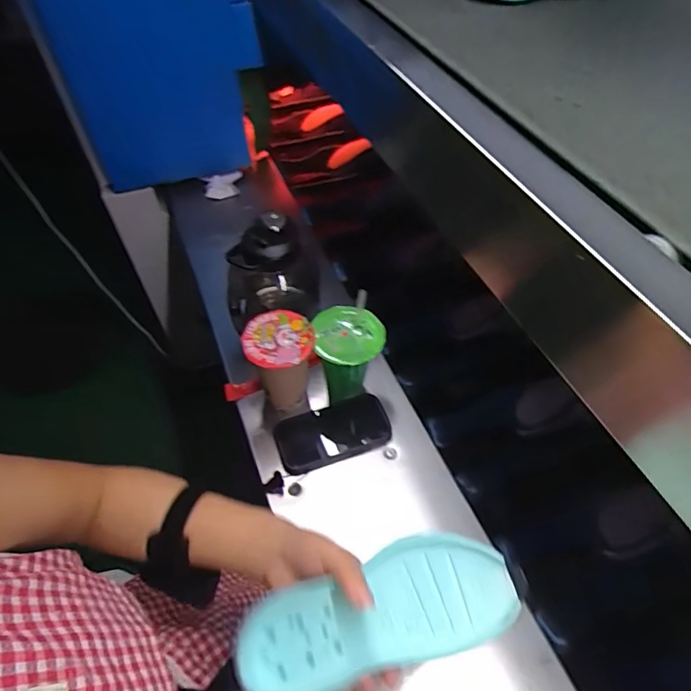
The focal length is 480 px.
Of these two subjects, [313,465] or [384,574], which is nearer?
[384,574]

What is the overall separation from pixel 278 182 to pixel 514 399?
0.76m

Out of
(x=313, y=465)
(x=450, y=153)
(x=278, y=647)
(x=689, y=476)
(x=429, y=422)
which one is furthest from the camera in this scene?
(x=450, y=153)

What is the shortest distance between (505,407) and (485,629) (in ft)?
1.46

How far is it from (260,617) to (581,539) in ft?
1.53

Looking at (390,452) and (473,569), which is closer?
(473,569)

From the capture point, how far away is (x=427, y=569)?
36.6cm

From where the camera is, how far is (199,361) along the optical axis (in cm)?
153.7

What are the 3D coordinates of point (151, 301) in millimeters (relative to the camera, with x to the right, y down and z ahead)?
(-561, -128, 1377)

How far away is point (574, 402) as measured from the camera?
26.93 inches

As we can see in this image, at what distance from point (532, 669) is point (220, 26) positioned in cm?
107.7

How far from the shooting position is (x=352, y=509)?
2.052 feet

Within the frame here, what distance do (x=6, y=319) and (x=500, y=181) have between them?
5.159 feet

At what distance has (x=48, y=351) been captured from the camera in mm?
1618

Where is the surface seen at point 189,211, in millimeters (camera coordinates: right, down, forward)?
(-342, -295, 1042)

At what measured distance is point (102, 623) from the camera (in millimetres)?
299

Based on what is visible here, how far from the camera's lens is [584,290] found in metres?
0.59

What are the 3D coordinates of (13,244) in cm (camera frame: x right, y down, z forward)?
(-96.4, -29.5, 137.9)

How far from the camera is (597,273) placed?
1.896 feet

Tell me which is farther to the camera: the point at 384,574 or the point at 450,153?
the point at 450,153

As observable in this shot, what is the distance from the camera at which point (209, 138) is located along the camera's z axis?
136.2 cm

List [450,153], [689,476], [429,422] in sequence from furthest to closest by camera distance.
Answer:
[450,153], [429,422], [689,476]

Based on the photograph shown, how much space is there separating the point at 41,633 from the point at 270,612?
15.3 cm
